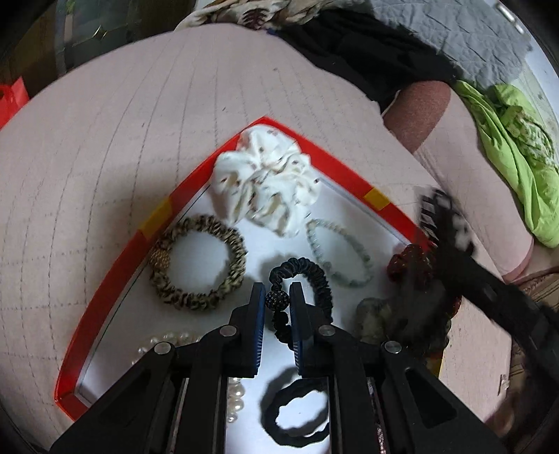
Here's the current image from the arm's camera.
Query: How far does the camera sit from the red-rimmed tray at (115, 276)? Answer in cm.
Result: 8.8 centimeters
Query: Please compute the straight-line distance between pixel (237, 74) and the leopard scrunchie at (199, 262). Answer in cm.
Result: 28.6 centimeters
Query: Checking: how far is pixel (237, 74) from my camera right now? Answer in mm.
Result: 252 millimeters
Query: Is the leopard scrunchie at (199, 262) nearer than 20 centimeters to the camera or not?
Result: yes
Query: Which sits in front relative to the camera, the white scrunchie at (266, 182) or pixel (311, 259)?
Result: the white scrunchie at (266, 182)
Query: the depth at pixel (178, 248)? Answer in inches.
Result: 4.8 inches
